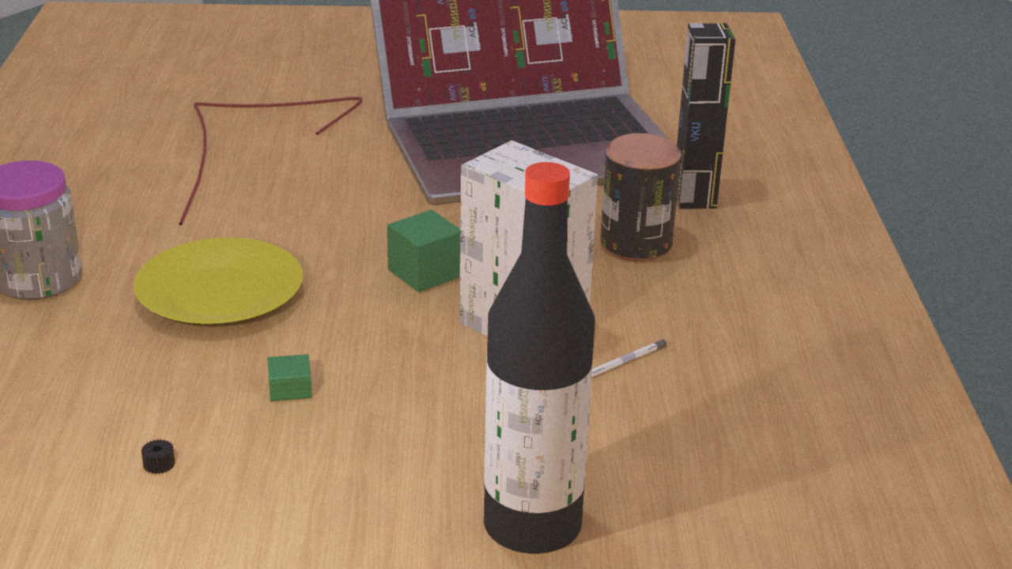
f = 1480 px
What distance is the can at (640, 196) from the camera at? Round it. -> 1.4 m
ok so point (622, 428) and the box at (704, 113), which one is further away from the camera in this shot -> the box at (704, 113)
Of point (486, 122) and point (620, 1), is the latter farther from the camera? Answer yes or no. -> yes
